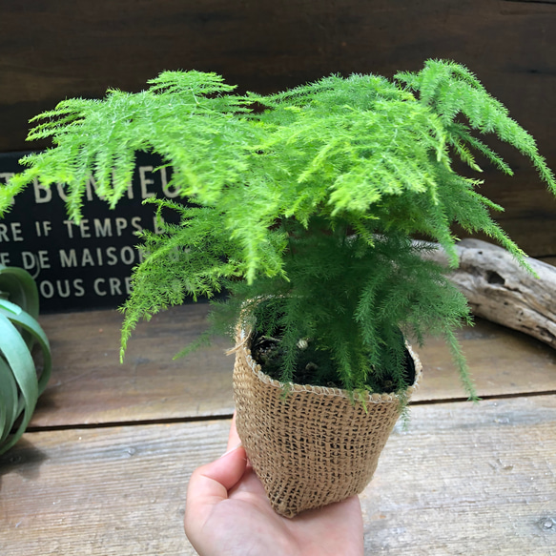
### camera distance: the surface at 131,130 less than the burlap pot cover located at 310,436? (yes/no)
yes

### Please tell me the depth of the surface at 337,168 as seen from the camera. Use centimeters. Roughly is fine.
34 cm

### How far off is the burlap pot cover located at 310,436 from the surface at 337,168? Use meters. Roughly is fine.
0.15 m

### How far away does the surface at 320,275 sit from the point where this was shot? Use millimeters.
388 mm

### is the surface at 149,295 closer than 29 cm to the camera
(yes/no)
no

